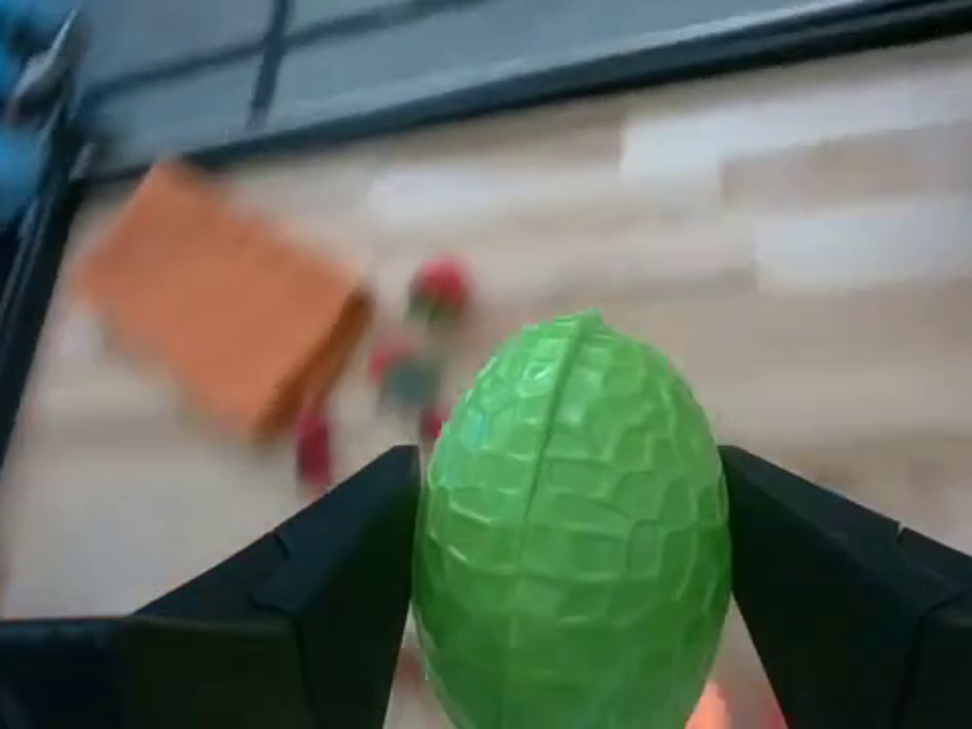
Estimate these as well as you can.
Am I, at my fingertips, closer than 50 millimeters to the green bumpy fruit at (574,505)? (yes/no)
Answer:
Yes
